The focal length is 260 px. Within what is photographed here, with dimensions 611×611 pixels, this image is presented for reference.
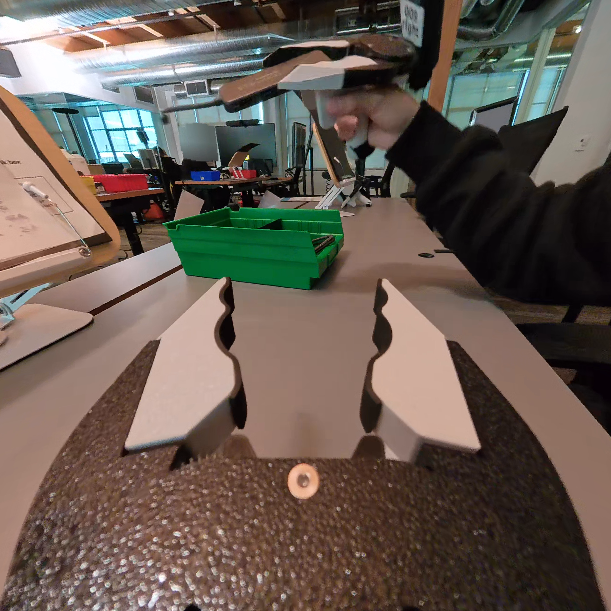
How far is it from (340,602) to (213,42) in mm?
6790

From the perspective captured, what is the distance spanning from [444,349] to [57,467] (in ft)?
0.351

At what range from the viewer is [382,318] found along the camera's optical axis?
0.104 meters

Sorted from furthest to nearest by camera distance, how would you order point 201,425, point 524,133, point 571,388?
point 524,133, point 571,388, point 201,425

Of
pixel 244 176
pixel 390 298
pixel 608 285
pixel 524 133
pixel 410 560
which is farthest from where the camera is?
pixel 244 176

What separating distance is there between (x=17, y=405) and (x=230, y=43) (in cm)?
653.2

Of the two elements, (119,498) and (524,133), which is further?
(524,133)

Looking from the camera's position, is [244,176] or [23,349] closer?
[23,349]

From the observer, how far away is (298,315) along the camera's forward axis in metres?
0.371

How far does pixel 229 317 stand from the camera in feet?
0.344

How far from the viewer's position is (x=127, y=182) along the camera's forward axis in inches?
72.67

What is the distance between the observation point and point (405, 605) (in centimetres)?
3.7

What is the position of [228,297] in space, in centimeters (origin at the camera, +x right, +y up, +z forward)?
(-3.7, 0.4, 12.2)

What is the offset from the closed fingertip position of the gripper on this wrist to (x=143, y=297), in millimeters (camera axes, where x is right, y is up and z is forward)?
(-274, -1, 280)

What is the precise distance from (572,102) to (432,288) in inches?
157.25

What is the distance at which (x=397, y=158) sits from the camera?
0.344m

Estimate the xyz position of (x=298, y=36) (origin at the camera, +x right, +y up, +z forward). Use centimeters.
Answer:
(-10.9, 448.1, 427.4)

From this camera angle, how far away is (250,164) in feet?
16.261

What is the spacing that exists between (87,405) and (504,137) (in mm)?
1689

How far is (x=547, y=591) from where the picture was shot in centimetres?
4.0

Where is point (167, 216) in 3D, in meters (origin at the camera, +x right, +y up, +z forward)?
(-2.597, 1.678, 4.838)

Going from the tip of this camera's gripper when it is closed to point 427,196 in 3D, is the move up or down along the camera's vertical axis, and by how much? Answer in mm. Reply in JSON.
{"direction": "up", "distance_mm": 133}

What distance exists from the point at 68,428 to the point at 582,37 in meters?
4.606

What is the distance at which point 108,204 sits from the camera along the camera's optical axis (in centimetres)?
177.3

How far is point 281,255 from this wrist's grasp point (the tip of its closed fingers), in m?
0.274

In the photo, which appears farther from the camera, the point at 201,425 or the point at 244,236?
the point at 244,236

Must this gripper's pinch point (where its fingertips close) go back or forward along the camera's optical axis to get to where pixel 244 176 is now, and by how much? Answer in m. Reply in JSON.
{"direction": "forward", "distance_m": 3.516}
